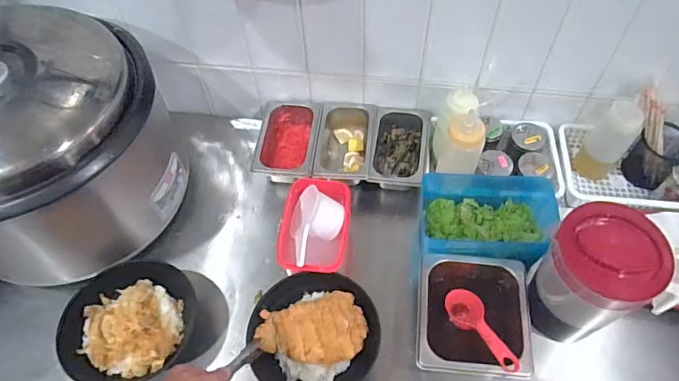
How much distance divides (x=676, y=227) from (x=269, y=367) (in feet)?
2.39

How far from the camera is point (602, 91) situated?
0.84m

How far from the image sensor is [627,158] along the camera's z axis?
0.92 m

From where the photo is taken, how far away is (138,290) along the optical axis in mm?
755

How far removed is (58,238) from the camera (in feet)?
2.71

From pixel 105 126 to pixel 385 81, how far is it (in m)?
0.47

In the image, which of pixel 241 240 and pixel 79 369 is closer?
pixel 79 369

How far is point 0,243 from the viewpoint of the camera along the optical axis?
80.9 cm

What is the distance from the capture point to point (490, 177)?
0.82m

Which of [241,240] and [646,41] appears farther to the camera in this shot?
[241,240]

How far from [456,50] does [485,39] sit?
5.1 cm

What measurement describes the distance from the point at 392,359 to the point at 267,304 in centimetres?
22.3

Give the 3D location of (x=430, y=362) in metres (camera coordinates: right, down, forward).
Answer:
(0.129, 0.242, 0.678)

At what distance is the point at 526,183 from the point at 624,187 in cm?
26.3

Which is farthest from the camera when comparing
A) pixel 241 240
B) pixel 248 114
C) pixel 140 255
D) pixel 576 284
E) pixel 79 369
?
pixel 248 114

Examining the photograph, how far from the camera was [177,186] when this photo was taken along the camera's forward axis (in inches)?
32.94

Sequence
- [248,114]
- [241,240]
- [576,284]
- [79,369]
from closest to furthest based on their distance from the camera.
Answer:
1. [576,284]
2. [79,369]
3. [241,240]
4. [248,114]

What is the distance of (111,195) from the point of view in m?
0.83

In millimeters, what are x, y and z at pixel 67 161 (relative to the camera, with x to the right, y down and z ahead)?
(-351, -39, 657)

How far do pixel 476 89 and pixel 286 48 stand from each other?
349mm

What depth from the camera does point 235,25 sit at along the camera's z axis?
2.727 feet

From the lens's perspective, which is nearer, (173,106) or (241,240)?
(241,240)

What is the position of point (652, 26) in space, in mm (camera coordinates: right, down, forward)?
(502, -263, 735)
